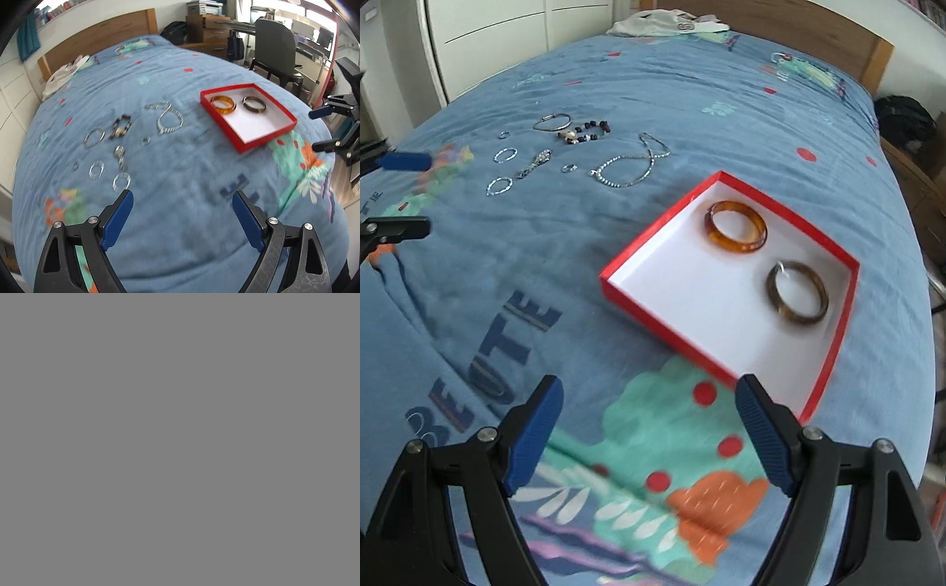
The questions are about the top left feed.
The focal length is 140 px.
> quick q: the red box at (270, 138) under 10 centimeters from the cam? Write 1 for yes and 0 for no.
0
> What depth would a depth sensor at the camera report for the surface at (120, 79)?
Approximately 56.6 centimeters.
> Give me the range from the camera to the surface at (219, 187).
Approximately 23.0 centimeters.
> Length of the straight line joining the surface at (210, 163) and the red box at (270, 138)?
Approximately 15.2 centimeters.
